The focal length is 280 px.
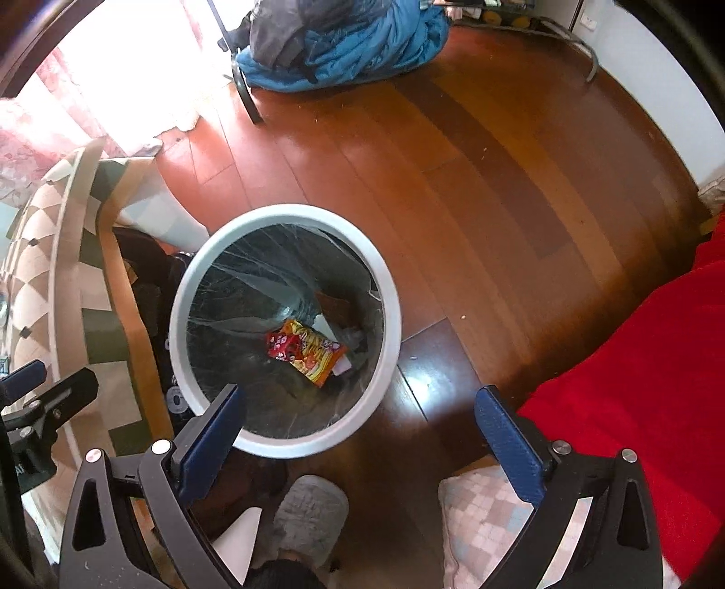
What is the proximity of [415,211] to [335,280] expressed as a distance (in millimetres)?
261

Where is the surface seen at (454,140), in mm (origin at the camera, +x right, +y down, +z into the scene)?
(220, -392, 547)

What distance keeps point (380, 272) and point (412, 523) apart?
503 mm

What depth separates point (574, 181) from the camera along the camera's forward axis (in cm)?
49.9

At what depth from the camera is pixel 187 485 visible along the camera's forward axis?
0.056 meters

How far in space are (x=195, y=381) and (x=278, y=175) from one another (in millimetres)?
505

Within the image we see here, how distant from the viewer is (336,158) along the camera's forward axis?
0.570 metres

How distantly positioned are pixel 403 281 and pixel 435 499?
0.429 meters

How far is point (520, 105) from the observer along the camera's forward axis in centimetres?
55.0

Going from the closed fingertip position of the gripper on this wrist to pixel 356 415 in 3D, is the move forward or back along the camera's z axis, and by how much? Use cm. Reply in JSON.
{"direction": "forward", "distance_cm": 9.5}

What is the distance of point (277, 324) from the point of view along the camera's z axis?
469mm

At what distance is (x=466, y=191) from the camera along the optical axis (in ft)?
1.720

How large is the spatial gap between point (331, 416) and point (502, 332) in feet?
1.188

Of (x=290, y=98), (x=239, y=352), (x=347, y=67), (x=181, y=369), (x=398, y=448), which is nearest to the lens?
(x=181, y=369)

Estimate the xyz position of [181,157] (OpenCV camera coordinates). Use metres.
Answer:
(-0.559, -0.469, 0.648)

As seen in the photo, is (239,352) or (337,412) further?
(239,352)

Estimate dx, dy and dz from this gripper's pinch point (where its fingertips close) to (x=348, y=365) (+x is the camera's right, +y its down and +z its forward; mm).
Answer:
(-21, 56, 309)

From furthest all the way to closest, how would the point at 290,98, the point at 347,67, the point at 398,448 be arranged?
1. the point at 290,98
2. the point at 347,67
3. the point at 398,448

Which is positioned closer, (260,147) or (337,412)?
(337,412)

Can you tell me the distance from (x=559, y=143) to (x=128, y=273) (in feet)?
3.636

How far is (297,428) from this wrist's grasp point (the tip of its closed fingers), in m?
0.173

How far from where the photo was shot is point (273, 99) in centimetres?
63.7

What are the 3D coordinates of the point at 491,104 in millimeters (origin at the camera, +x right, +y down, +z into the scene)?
(360, -559, 557)

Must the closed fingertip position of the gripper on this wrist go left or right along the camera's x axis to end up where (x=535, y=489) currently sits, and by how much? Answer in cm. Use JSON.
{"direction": "right", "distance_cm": 5.0}

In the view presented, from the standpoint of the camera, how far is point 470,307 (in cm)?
48.8

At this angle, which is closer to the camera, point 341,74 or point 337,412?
point 337,412

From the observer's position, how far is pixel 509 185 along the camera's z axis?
51.6cm
